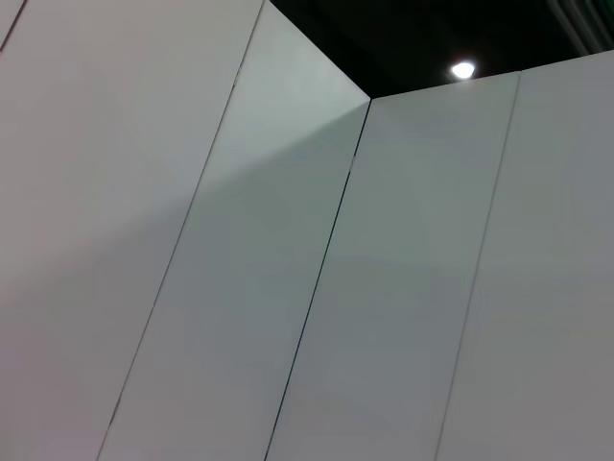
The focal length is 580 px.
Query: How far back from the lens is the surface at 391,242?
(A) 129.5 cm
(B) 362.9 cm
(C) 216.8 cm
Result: A
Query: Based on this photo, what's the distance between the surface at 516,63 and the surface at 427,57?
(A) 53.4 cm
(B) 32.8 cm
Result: A
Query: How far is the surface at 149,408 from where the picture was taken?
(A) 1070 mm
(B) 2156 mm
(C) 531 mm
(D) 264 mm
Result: A
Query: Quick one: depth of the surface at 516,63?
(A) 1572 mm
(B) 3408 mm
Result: B
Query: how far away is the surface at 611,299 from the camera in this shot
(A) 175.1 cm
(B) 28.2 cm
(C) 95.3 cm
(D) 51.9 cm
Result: C
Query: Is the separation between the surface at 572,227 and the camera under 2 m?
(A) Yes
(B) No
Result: A
